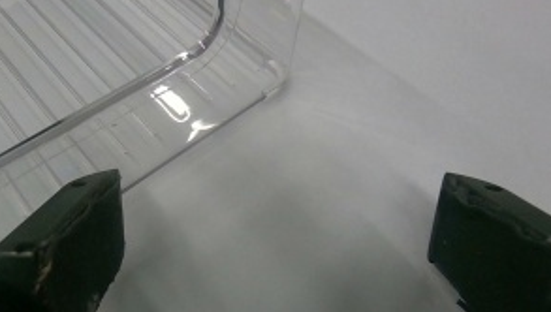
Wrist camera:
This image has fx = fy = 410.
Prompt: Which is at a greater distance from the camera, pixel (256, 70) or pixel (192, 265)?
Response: Pixel (256, 70)

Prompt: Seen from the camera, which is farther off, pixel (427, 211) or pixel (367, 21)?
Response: Pixel (367, 21)

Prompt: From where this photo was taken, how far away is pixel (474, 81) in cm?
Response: 15.9 centimetres

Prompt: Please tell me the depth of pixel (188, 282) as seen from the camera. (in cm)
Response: 10.5 centimetres

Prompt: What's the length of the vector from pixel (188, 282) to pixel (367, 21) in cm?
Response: 12.6 centimetres

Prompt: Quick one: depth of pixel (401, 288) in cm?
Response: 11.1 centimetres

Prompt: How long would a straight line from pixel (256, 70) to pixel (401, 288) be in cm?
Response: 8.7 centimetres

